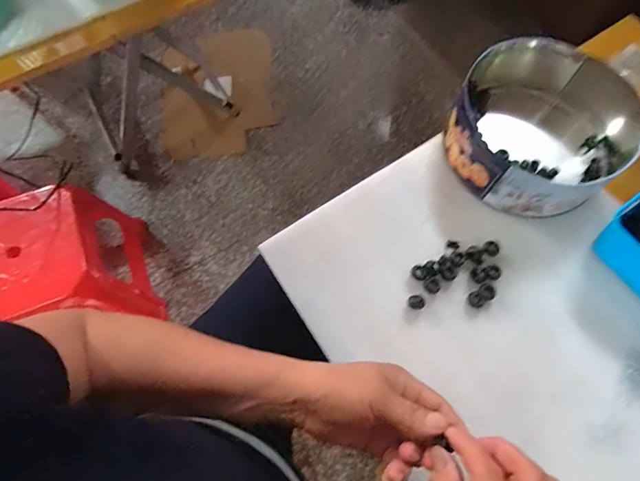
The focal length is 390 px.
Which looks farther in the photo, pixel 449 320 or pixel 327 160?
pixel 327 160

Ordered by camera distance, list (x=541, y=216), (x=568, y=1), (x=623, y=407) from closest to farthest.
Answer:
(x=623, y=407)
(x=541, y=216)
(x=568, y=1)

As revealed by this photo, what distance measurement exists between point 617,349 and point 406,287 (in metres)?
0.21

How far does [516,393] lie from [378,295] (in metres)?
0.17

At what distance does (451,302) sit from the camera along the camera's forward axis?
41.9 cm

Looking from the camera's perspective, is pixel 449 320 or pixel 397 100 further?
pixel 397 100

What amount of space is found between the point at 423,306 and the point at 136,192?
0.98 m

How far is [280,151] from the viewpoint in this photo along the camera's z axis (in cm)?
113.0

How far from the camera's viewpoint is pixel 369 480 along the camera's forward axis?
0.81 m

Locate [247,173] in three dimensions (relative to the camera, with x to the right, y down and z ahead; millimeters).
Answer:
(-203, -188, 1098)

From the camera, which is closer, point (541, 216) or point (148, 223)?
point (541, 216)

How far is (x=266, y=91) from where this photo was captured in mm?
1233

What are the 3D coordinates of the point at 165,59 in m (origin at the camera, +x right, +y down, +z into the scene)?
(-0.547, -0.640, 1.390)

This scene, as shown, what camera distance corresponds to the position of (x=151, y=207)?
109.7 cm

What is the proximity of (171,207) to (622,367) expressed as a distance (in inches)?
40.61

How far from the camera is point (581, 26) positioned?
1021mm

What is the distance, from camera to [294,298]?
1.377 feet

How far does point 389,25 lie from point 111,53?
0.90 metres

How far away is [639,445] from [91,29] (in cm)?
91.5

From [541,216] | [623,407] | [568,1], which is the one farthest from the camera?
[568,1]

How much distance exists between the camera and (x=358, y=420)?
0.973ft

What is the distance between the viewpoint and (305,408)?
30.8 centimetres

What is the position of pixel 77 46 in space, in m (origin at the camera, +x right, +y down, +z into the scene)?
(-0.397, -0.317, 0.642)
